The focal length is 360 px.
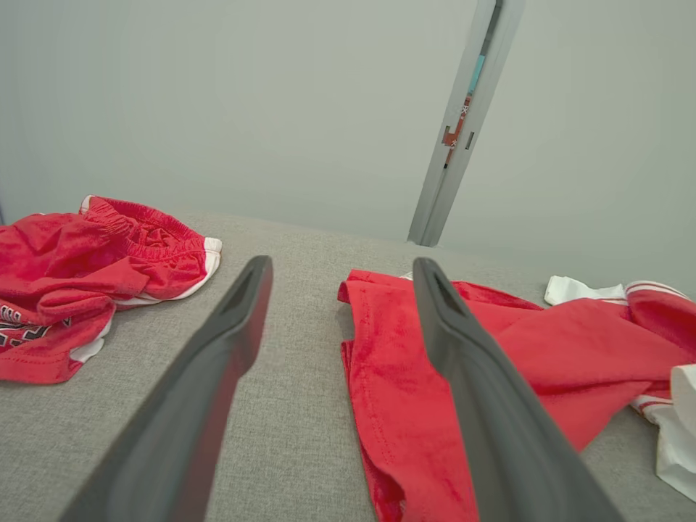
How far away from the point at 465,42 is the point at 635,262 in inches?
26.38

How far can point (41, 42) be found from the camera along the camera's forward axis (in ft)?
2.014

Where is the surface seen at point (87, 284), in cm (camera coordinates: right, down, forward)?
(-18.6, 1.7, 24.0)

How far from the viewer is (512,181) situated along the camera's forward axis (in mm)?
765

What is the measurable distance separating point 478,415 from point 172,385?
0.185 ft

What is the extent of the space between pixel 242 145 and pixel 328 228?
0.259 m

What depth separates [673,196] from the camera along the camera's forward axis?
78.4cm

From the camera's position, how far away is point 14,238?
28.8cm

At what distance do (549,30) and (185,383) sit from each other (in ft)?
2.688

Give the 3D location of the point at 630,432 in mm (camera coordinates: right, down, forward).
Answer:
(214, 130, 271)

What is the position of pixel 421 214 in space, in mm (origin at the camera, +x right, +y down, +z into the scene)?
(167, -107, 800)

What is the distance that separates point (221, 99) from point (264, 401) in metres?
0.638

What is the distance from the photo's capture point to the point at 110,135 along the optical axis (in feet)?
2.309

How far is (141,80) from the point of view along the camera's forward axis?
0.655 metres

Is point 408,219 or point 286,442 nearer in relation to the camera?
point 286,442

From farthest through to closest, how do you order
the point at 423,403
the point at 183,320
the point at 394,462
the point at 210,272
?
1. the point at 210,272
2. the point at 183,320
3. the point at 423,403
4. the point at 394,462

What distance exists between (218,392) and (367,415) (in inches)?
7.21

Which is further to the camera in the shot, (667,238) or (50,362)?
(667,238)

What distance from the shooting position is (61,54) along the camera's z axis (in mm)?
625

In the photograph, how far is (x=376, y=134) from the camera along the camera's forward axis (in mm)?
714

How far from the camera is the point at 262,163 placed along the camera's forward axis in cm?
73.9

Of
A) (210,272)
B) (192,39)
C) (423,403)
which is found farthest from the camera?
(192,39)

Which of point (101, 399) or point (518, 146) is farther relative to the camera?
point (518, 146)
